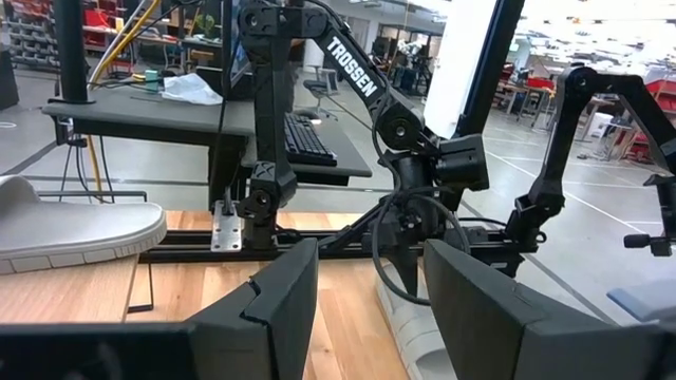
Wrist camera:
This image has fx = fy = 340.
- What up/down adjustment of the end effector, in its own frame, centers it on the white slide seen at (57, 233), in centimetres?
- 9.2cm down
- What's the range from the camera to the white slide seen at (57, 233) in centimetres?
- ~32.4cm
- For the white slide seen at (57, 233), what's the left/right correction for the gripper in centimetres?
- 28.2cm to the left
